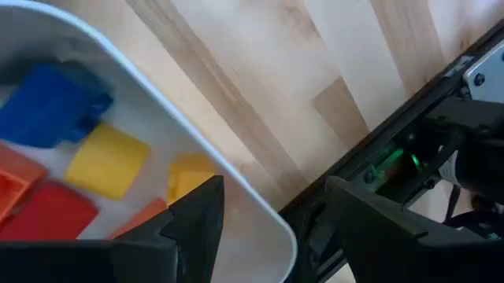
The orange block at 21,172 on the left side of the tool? yes
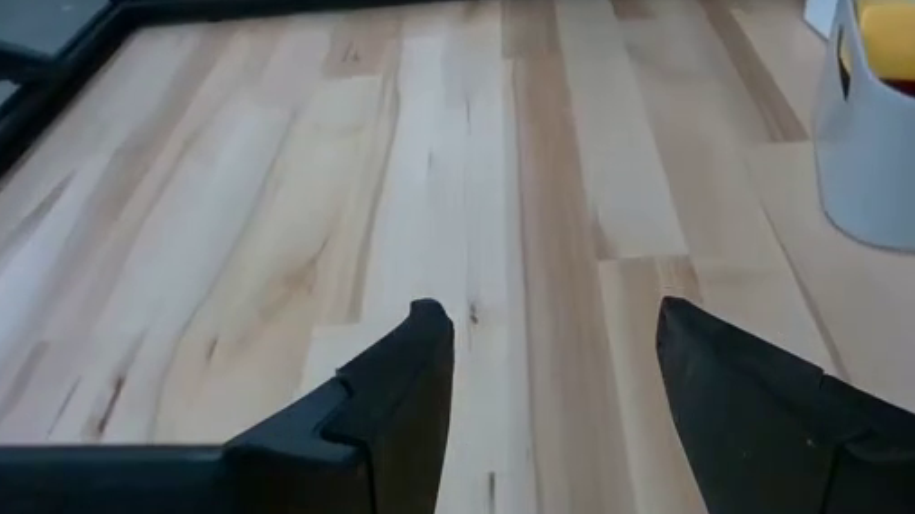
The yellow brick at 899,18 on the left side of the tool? no
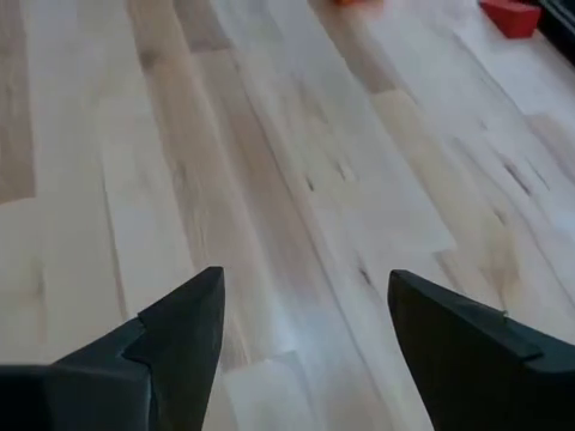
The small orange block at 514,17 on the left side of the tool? no
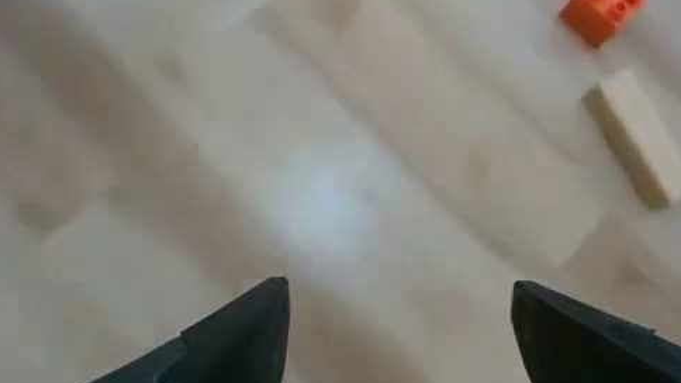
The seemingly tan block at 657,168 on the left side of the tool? no
